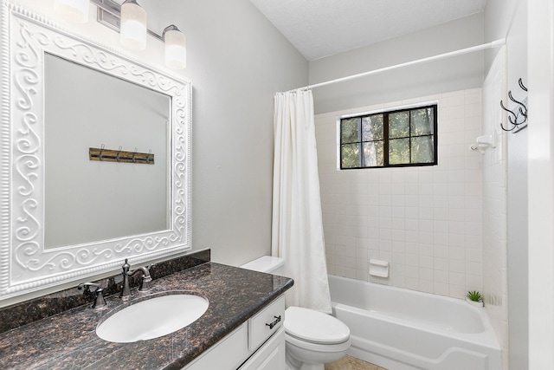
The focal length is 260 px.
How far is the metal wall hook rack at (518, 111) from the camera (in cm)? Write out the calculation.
Edge pixels: (519, 78), (519, 131)
Real size ≈ 24.5 cm
Apparent size = 131 - 78 = 53 px
Depth = focal length * real size / apparent size = 260 * 24.5 / 53 = 120.2 cm
